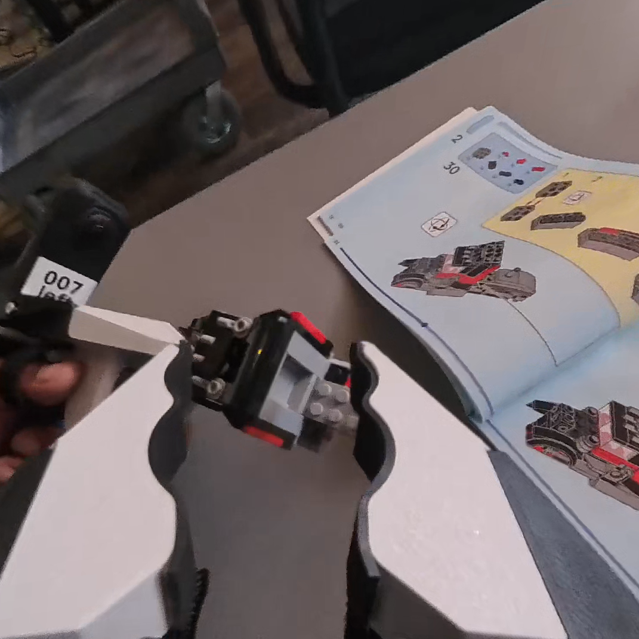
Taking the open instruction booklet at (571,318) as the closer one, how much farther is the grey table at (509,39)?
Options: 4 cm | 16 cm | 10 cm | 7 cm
16 cm

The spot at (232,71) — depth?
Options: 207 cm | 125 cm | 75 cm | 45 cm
207 cm

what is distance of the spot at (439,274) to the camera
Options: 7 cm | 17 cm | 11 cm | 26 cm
26 cm

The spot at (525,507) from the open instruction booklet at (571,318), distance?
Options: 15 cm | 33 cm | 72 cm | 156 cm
15 cm

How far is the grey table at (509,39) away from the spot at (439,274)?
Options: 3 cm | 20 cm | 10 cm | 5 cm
20 cm

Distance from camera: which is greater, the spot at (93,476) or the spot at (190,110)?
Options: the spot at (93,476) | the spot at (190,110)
the spot at (190,110)

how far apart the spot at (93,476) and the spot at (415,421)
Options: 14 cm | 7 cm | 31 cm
7 cm

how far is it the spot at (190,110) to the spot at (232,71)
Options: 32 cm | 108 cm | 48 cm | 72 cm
48 cm

